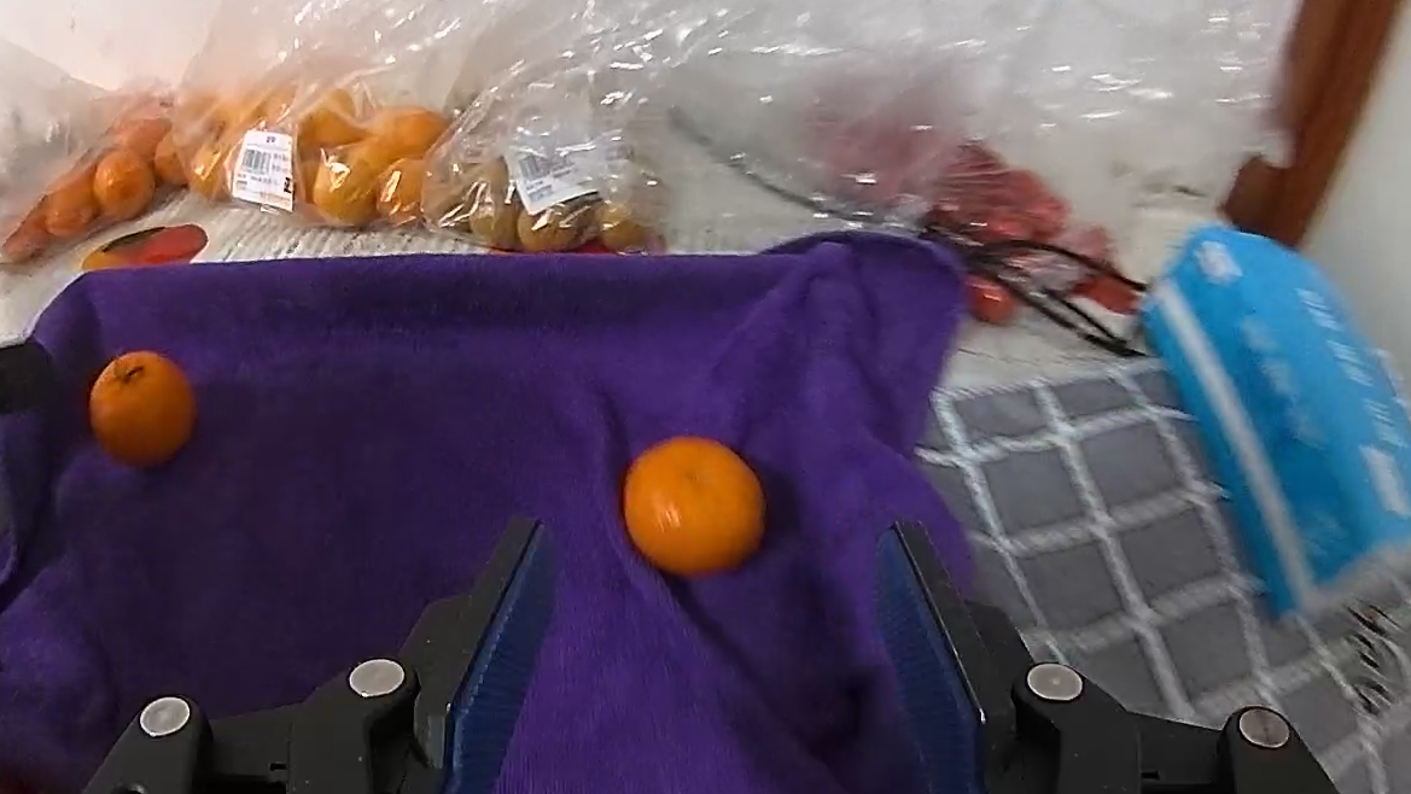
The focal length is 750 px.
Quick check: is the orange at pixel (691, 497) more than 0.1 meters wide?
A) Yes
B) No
B
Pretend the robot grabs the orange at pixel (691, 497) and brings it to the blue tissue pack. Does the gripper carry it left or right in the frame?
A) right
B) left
A
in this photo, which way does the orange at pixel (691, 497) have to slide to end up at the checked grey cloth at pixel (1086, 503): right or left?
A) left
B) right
B
